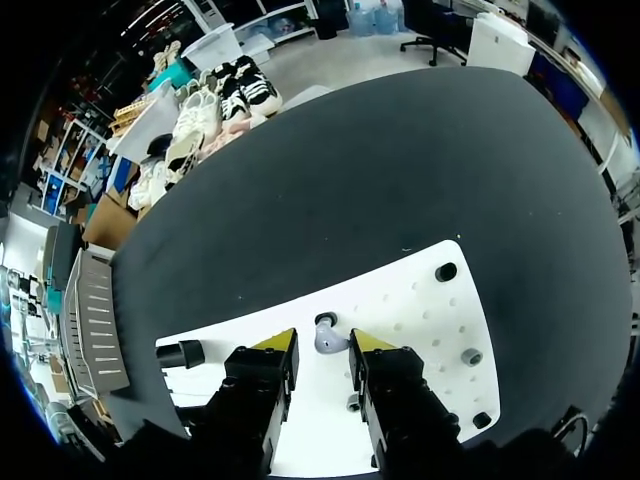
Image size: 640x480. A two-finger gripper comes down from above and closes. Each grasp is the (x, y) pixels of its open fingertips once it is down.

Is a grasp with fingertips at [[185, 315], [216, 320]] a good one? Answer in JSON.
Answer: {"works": false, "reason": "slips"}

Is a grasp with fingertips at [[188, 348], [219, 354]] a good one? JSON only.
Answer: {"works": true}

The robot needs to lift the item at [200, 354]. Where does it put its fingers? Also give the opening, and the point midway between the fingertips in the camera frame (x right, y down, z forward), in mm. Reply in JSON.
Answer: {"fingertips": [[194, 316], [216, 384]], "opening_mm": 60, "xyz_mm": [-97, 81, 137]}

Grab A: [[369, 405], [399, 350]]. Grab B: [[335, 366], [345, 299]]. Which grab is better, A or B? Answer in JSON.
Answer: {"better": "B", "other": "misses"}

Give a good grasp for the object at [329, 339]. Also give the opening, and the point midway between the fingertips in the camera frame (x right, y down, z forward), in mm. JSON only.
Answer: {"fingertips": [[320, 358], [349, 308]], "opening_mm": 37, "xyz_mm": [6, 50, 120]}

